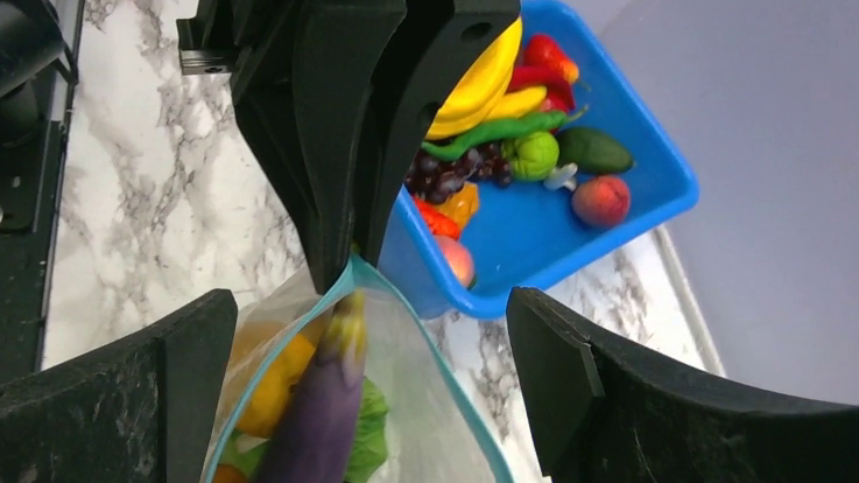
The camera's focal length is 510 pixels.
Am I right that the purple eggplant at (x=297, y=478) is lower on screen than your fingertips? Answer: yep
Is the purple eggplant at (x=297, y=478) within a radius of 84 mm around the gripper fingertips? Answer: nope
